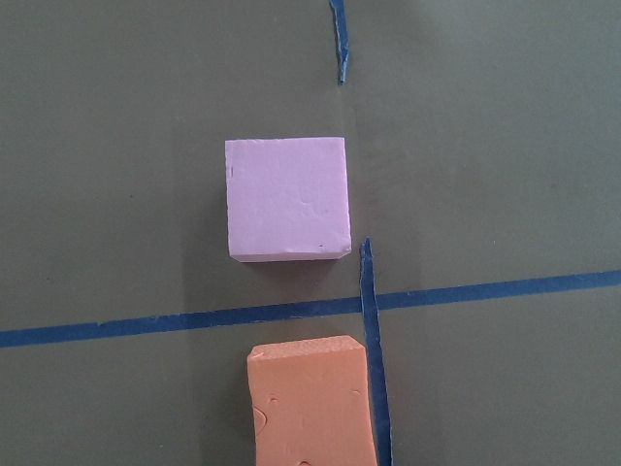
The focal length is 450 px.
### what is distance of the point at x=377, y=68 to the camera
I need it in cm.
Approximately 30.7 centimeters.

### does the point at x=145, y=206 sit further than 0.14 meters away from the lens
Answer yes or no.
Yes.

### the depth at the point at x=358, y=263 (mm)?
Approximately 290 millimeters.

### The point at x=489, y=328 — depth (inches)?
Approximately 11.4 inches.

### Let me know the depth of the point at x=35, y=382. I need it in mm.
Approximately 271 millimeters.

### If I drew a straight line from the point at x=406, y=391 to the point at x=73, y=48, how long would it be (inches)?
Approximately 12.2 inches.

